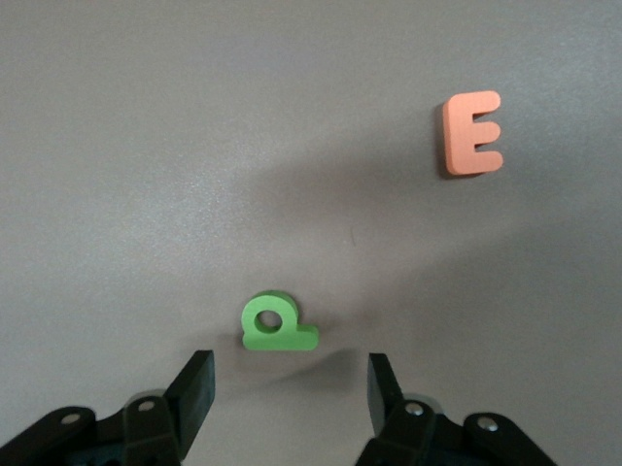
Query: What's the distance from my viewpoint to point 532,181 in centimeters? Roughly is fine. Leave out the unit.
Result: 16
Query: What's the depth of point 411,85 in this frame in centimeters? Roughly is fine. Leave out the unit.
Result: 16
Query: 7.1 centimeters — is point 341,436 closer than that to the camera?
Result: no
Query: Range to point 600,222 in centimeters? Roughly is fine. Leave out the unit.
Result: 16
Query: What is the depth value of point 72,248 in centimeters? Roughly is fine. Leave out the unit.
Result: 17
